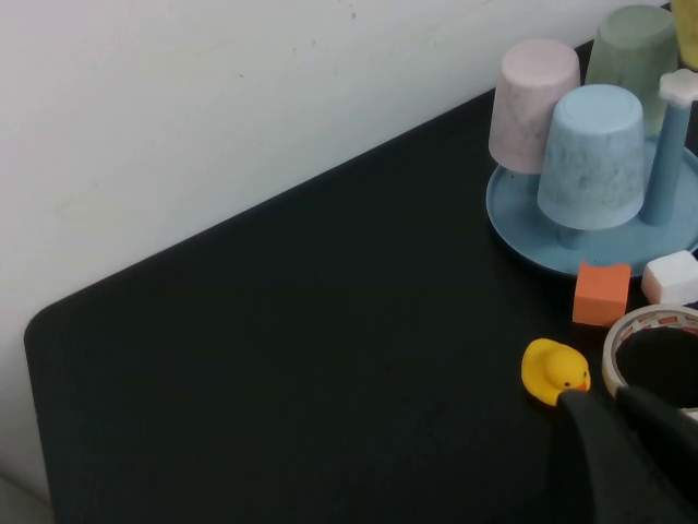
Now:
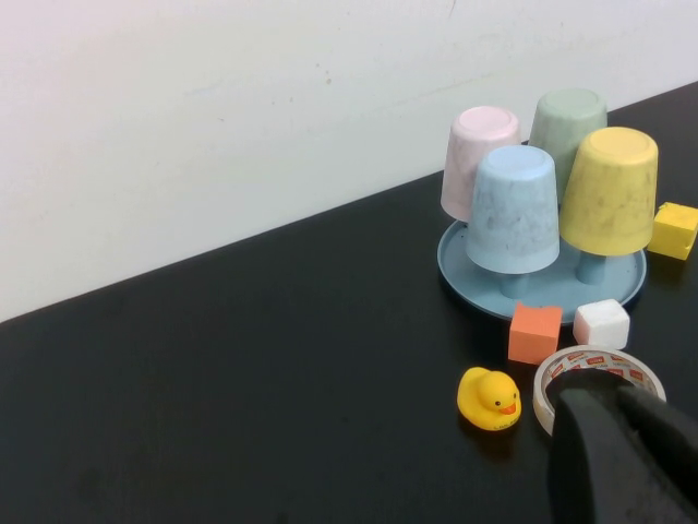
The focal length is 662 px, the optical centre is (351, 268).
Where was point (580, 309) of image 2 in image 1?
[650, 265]
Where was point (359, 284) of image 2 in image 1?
[405, 242]
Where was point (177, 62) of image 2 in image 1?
[186, 20]
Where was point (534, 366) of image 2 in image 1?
[603, 329]
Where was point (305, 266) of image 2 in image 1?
[346, 224]
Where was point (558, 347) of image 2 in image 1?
[628, 308]
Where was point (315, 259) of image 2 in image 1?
[356, 214]
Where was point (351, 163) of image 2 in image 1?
[385, 99]
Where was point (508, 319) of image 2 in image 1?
[571, 278]
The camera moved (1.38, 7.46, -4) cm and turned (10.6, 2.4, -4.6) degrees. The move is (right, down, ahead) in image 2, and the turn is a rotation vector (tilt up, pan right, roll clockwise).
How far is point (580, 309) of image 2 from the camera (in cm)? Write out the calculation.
Same point in image 1: (650, 265)
Lens distortion: small
Corrected for the turn = (650, 265) rotated by (-10.6, -2.4, 4.6) degrees = (617, 411)
Parallax in y = 411 - 309 = 102 px
Pixels from centre = 411 - 268 = 143 px
Depth = (focal length * move down - pixels from centre * move ahead) / parallax = (662 * 7.46 - 143 * (-4)) / 102 = (4938.52 - (-572)) / 102 = 5510.52 / 102 = 54.0 cm
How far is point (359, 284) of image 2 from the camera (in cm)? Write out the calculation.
Same point in image 1: (405, 242)
Lens distortion: small
Corrected for the turn = (405, 242) rotated by (-10.6, -2.4, 4.6) degrees = (375, 368)
Parallax in y = 368 - 284 = 84 px
Pixels from centre = 368 - 268 = 100 px
Depth = (focal length * move down - pixels from centre * move ahead) / parallax = (662 * 7.46 - 100 * (-4)) / 84 = (4938.52 - (-400)) / 84 = 5338.52 / 84 = 63.6 cm
